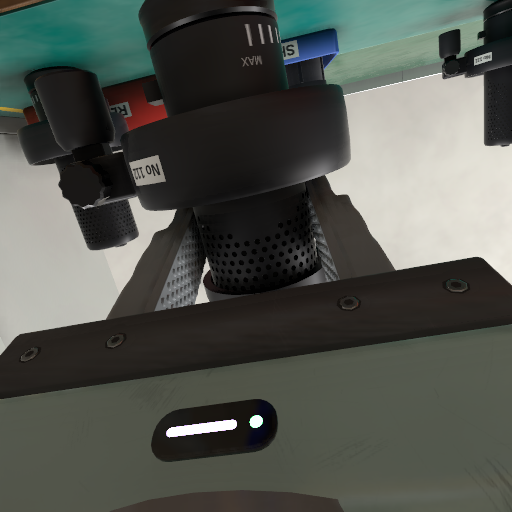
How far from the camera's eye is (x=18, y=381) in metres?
0.070

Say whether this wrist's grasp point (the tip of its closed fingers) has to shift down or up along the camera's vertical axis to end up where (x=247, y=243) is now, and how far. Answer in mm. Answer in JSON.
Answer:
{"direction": "down", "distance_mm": 22}

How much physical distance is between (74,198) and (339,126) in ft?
0.357

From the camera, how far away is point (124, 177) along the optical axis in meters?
0.147

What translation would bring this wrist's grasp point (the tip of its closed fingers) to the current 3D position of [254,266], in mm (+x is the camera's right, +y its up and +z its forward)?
(0, -32, -38)

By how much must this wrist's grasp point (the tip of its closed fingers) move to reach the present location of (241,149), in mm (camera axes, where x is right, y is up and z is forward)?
(-4, 7, -75)

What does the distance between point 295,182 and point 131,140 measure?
0.201 feet

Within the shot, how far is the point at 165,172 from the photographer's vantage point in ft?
0.385

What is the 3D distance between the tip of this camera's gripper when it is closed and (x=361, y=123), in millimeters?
1092

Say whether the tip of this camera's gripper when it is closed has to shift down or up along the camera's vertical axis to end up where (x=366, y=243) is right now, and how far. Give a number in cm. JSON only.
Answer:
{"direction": "down", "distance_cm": 2.3}

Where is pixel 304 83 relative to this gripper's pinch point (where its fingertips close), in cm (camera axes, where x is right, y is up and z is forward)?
(5.6, 16.9, 20.3)

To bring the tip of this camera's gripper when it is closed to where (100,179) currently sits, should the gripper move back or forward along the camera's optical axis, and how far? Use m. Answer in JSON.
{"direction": "back", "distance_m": 0.046}

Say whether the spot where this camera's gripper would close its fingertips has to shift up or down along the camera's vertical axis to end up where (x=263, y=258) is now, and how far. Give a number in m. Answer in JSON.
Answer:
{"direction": "down", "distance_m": 0.028}

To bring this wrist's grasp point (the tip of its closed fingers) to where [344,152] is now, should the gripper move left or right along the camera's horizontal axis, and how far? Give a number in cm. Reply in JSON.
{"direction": "right", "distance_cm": 3.5}

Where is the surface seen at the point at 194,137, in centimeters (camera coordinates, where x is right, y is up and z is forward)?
(-2.0, 3.8, 10.9)

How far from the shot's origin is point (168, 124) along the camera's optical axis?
110mm

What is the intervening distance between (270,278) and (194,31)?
96 mm

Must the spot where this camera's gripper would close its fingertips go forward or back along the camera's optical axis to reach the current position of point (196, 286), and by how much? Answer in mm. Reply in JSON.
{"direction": "back", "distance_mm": 38}

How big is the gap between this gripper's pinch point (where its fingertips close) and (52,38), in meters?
0.203

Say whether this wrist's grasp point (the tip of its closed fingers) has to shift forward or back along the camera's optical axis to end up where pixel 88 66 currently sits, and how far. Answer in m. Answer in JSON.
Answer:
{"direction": "forward", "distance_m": 0.135}
